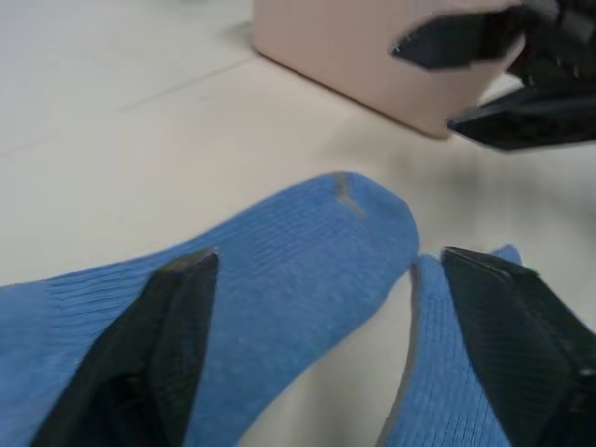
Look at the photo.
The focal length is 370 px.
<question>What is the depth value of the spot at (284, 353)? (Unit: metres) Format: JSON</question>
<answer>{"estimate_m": 0.140}</answer>
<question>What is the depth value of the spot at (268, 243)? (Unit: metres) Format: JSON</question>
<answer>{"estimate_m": 0.175}</answer>
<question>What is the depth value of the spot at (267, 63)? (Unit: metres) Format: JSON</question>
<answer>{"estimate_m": 0.347}</answer>
